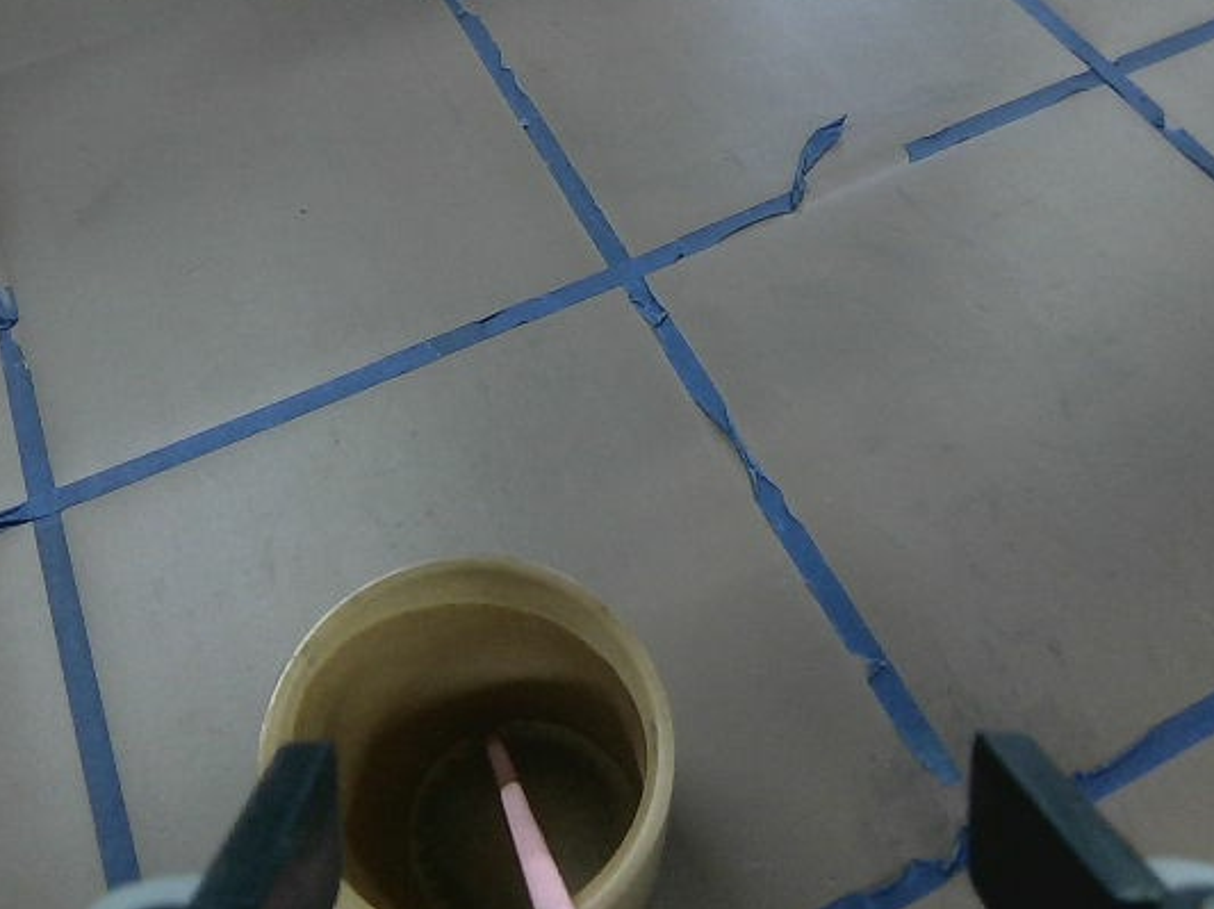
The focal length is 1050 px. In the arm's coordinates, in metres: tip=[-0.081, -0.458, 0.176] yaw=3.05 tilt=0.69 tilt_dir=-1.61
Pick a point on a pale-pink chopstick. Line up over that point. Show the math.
Pale-pink chopstick: at (515, 807)
Going straight down, the gripper lands at: (648, 842)
Offset right in the image ≈ -0.031 m
Offset up in the image ≈ 0.015 m
Image right, in the arm's axes = (cos(yaw), sin(yaw)) = (cos(3.05), sin(3.05)) = (-0.996, 0.091)
Image up, in the arm's axes = (-sin(yaw), cos(yaw)) = (-0.091, -0.996)
Move = offset right * image right + offset up * image up = -0.031 * (-0.996, 0.091) + 0.015 * (-0.091, -0.996) = (0.030, -0.018) m
New position = tip + move = (-0.081, -0.458) + (0.030, -0.018) = (-0.051, -0.476) m
Distance to move = sqrt(0.030^2 + (-0.018)^2) = 0.035 m
Lined up already (within 0.02 m)? 0.035 >= 0.02, so no
